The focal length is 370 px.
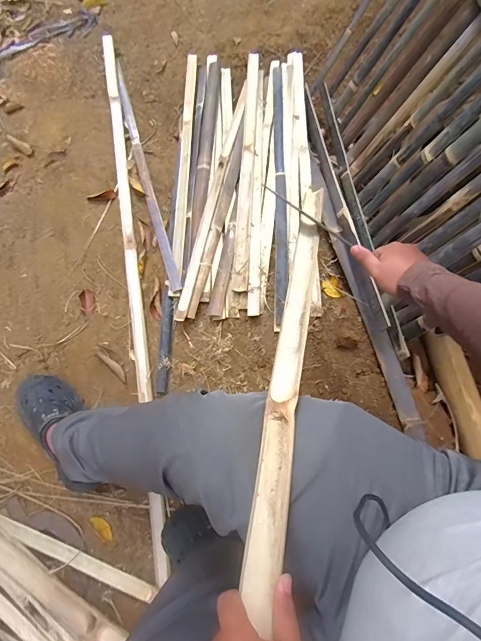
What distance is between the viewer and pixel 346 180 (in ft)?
3.39

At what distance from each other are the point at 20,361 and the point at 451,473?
0.93m

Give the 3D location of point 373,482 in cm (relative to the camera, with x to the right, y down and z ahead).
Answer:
(15.0, 18.3, 41.8)

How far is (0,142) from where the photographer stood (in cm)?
114.0

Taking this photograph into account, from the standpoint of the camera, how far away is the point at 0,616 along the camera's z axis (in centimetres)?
72.3

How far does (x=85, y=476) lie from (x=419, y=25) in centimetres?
122.8

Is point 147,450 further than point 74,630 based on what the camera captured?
No

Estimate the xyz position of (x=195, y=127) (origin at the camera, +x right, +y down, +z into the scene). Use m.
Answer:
(-0.138, -0.598, 1.147)

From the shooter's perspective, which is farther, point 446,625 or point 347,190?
point 347,190

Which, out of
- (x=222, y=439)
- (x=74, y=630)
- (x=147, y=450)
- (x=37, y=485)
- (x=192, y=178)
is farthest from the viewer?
(x=192, y=178)

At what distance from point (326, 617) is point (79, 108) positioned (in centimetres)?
140.6

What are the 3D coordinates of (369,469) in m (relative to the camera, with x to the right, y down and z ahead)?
(0.147, 0.171, 0.425)

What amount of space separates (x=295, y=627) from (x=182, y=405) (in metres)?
0.26

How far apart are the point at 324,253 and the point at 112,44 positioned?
1011mm

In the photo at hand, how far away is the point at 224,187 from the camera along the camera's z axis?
1083mm

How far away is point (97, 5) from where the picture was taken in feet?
4.30

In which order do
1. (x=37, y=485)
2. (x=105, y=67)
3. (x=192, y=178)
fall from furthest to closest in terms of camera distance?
(x=105, y=67) → (x=192, y=178) → (x=37, y=485)

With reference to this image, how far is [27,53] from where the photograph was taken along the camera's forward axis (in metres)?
1.25

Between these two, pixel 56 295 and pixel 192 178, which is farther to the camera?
pixel 192 178

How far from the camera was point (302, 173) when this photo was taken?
1066 mm

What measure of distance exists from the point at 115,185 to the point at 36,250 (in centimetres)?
28.5

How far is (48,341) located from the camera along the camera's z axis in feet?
3.06

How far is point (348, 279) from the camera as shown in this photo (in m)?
0.94
